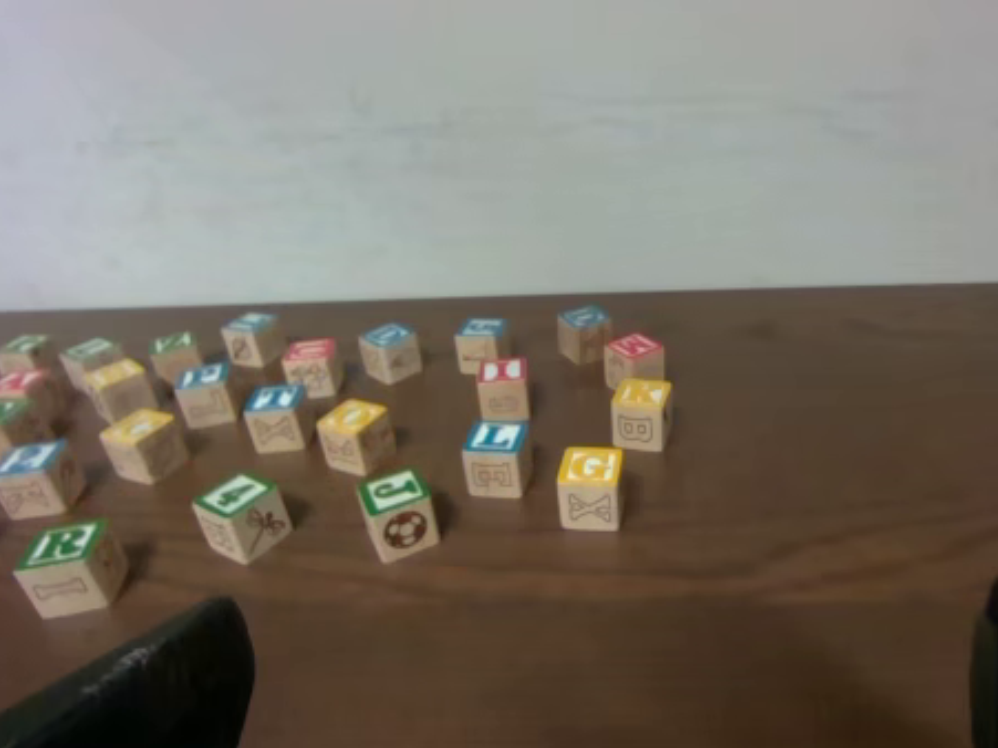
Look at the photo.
The axial distance from the jaws to the wooden cube @ (69, 574) is 7.2 in.
The left-right offset of the wooden cube @ (69, 574) with respect to the end effector is 9.5 in left.
The separation between the fingertips and the yellow block @ (591, 465) measures 10.3 in.
